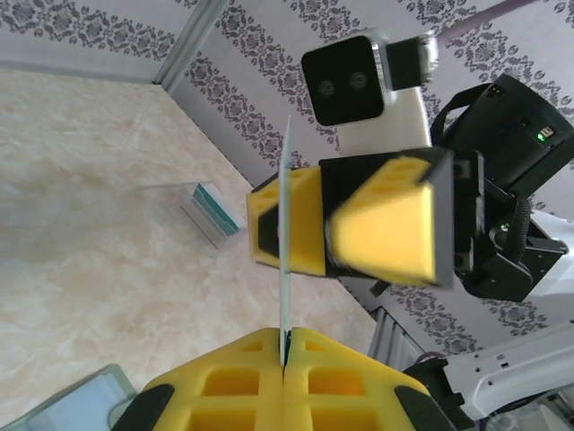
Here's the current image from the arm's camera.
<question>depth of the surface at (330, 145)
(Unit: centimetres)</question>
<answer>74.3 cm</answer>
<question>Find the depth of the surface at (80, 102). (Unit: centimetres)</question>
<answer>56.8 cm</answer>
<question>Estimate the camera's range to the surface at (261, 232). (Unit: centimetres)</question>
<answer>14.4 cm</answer>
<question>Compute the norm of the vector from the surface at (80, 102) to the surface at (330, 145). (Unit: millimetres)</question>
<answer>466 mm</answer>
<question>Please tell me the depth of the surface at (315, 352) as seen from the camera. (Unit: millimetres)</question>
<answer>77 mm</answer>
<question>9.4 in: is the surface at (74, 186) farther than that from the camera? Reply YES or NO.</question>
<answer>YES</answer>
